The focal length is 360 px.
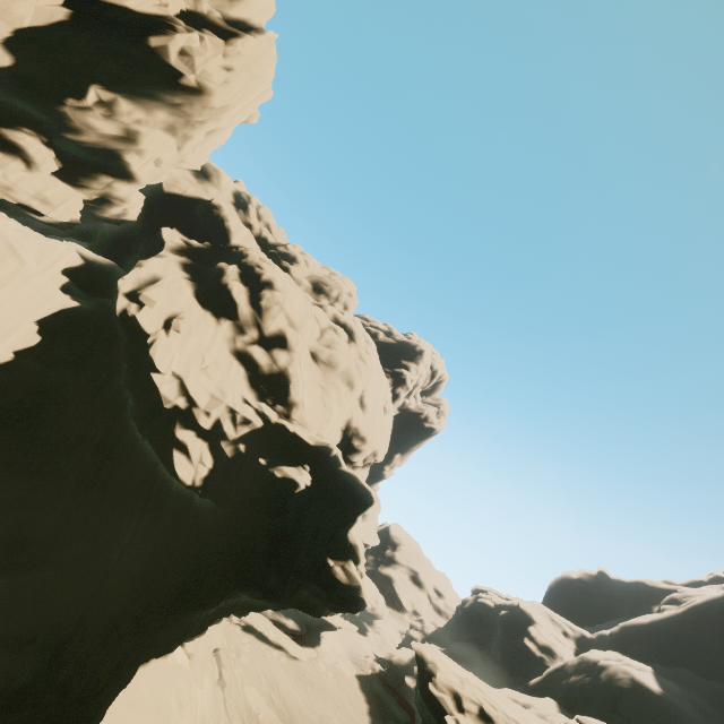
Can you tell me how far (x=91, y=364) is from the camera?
1764 cm

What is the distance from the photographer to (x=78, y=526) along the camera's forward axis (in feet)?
48.9

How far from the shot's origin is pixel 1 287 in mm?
13141

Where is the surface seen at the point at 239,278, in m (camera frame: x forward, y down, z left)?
(28.42, -6.53, 9.64)

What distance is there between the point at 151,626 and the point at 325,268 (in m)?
39.0

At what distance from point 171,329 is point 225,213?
21419 millimetres

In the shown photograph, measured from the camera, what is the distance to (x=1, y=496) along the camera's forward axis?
1354 cm

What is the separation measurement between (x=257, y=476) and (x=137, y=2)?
2411cm

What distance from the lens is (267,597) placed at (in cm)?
1712

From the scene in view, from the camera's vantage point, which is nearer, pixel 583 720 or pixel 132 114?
pixel 583 720

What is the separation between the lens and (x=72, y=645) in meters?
14.2

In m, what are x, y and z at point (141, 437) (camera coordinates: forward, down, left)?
(17.61, 3.66, 10.70)

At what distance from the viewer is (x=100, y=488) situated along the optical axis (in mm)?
16156

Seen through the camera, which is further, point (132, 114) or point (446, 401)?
point (446, 401)

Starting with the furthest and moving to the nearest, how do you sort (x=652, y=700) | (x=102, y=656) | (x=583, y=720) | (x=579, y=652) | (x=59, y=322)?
(x=579, y=652), (x=652, y=700), (x=583, y=720), (x=59, y=322), (x=102, y=656)

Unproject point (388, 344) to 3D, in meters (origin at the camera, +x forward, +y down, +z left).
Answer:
(54.75, -2.65, -4.02)

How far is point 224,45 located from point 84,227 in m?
23.0

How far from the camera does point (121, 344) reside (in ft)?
63.0

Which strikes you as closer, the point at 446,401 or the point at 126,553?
the point at 126,553

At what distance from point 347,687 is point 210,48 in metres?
60.7

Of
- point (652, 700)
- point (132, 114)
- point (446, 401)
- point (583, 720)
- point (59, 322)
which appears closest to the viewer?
point (59, 322)

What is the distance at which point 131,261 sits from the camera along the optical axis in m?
30.2

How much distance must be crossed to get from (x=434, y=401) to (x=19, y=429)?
60384 mm
